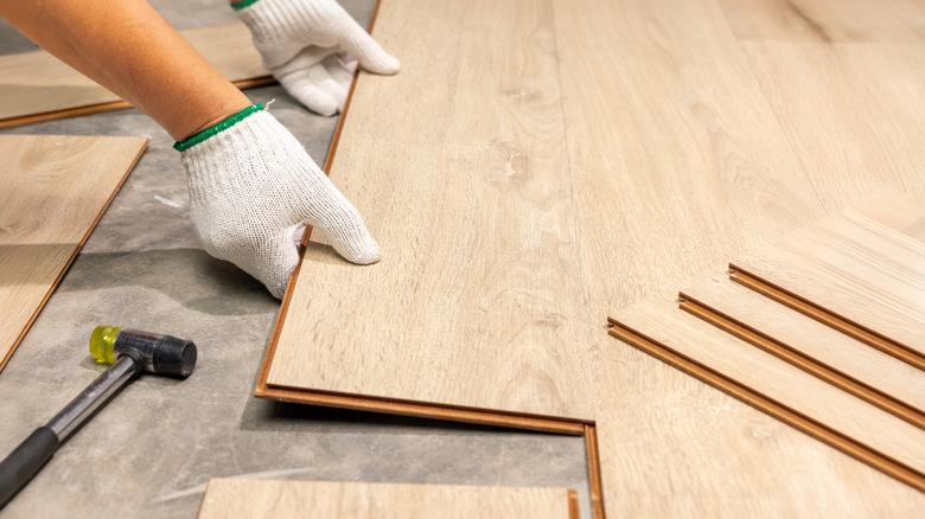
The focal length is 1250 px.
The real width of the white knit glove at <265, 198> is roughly 10 cm.
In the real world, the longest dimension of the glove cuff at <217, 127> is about 7 cm.
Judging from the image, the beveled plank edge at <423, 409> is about 22 cm long.
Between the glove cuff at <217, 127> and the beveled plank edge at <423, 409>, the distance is 25 cm.
